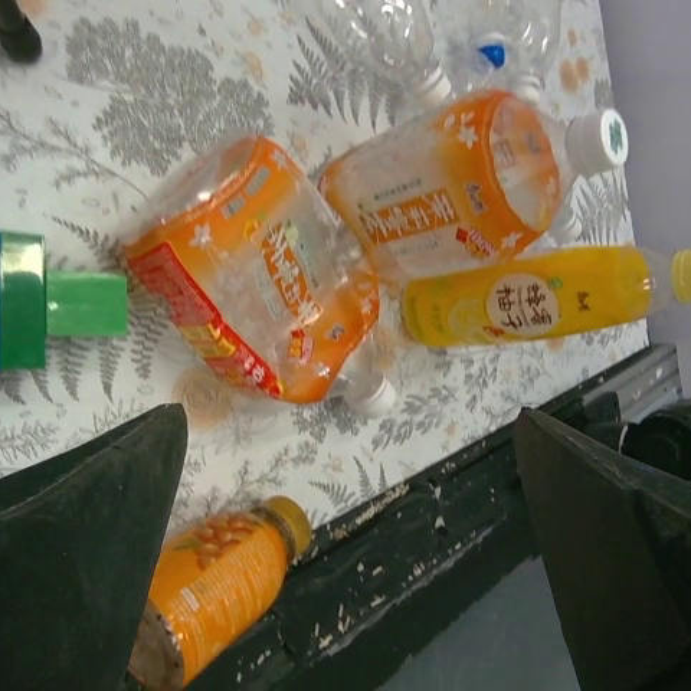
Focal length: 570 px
If the robot must leave behind whichever item appears nearer the top of the photo, which of the white cap at (595, 137) or the yellow bottle at (583, 288) does it take?
A: the yellow bottle B: the white cap
-> A
In a pixel editor, which arrow, right or left, would you hold to drag a marker placed on the yellow bottle at (583, 288) over to the orange bottle at (218, 579)?
A: left B: right
-> A
Is nudging the white cap at (595, 137) to the left in the camera frame the way to close the gap between it and the gripper?
A: yes B: no
-> A
To move the orange bottle at (218, 579) off the picture by the shortest route, should it be slid right or left?
A: left B: right
-> A
